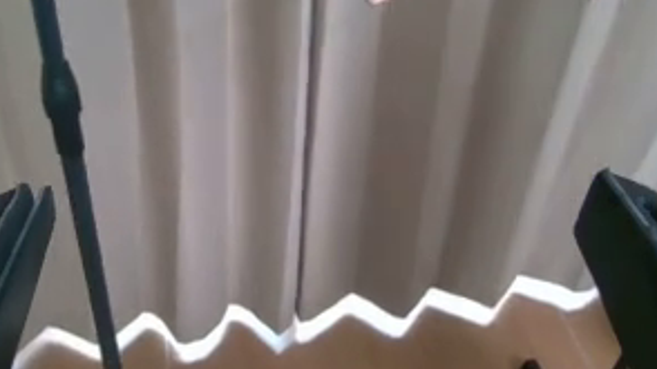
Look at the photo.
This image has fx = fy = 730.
[request] Measure how far pixel (177, 175) and pixel (376, 341) are from each other. (in cm) Roughly is fine. Don't use digits.
[reply] fifty-eight centimetres
[request] Measure how far pixel (153, 110) and pixel (474, 45) are from each other. (in cm) Roughly is fine. Don't use digits.
[reply] fifty-one centimetres
[request] Measure how far pixel (83, 285) and pixel (372, 244) are from each other. (in cm) Roughly is fine. Don't use digits.
[reply] fifty-five centimetres
[request] Estimate how far from the lens pixel (372, 244) is. (in cm) Roughly is fine. Don't use digits.
[reply] one hundred forty-one centimetres
[request] How far is pixel (177, 175) from where the picture was taken? (in cm) Roughly is fine. Don't use digits.
[reply] one hundred fifteen centimetres
[request] Tell me the distance between the camera and pixel (195, 108). (in cm) Roughly is fine. Don't use digits.
[reply] one hundred ten centimetres
[request] camera to pixel (153, 110) distance pls
(in cm) Roughly is fine. Don't use digits.
[reply] one hundred nine centimetres
[request] From where this photo was taken, how far away is pixel (376, 341)? (in cm) Roughly is fine. Don't use digits.
[reply] one hundred forty-eight centimetres
